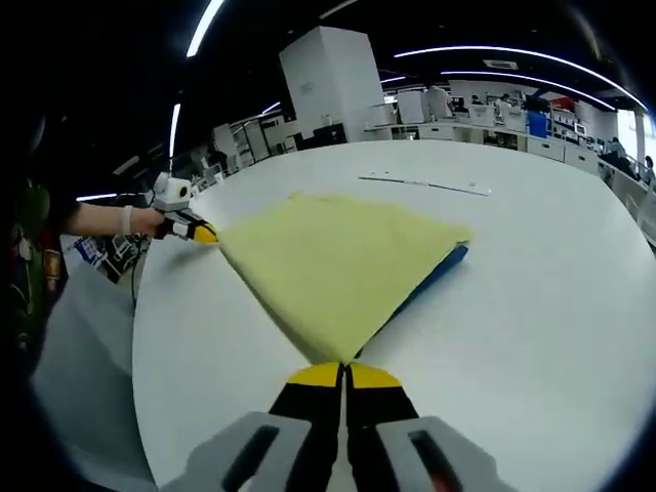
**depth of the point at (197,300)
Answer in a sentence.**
Measured from the camera, the point at (197,300) is 23.9 cm away.

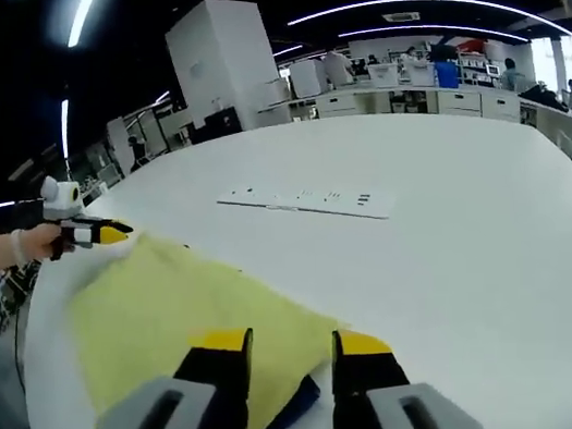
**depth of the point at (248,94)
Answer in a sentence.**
Measured from the camera, the point at (248,94) is 262.5 cm away.

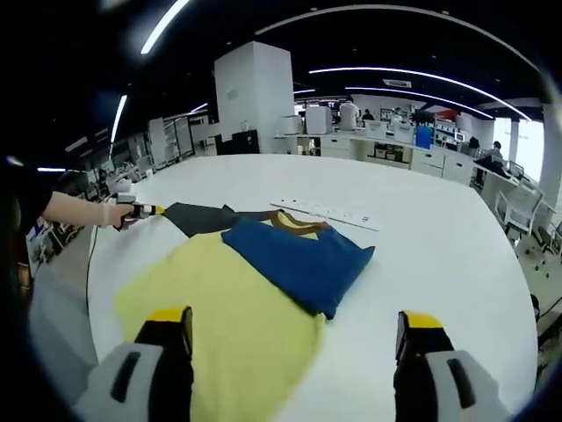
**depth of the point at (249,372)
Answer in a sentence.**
Measured from the camera, the point at (249,372) is 15.4 cm away.

